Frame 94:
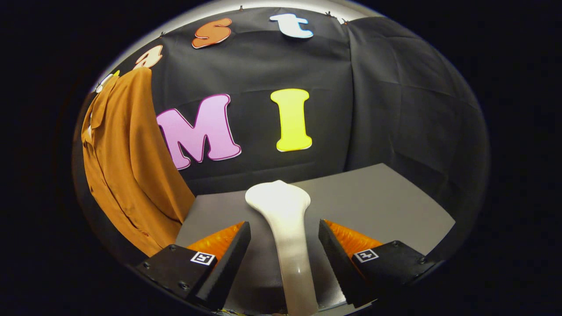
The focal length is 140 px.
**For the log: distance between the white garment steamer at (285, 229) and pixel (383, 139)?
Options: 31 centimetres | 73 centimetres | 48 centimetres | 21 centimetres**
73 centimetres

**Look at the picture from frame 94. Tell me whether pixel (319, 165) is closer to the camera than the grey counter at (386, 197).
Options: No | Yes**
No

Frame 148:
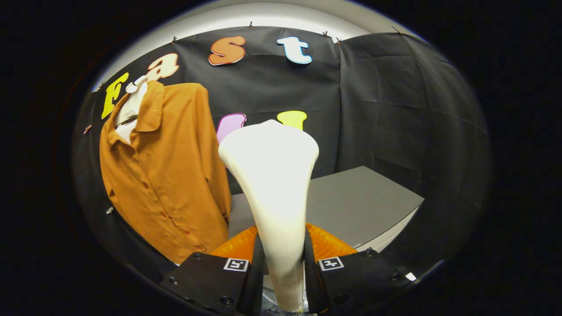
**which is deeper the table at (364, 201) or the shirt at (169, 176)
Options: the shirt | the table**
the table

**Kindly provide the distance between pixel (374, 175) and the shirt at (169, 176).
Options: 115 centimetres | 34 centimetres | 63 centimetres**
63 centimetres

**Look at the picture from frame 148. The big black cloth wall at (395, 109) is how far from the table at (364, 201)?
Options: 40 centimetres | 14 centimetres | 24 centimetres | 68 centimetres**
68 centimetres

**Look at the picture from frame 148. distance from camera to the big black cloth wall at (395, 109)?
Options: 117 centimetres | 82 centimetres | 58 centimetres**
58 centimetres

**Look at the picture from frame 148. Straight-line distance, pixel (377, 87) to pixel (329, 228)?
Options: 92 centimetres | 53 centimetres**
92 centimetres

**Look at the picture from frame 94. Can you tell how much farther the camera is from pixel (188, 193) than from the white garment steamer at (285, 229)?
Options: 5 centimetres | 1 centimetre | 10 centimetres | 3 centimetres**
10 centimetres

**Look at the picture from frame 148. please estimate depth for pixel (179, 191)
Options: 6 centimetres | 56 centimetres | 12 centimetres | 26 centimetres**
26 centimetres

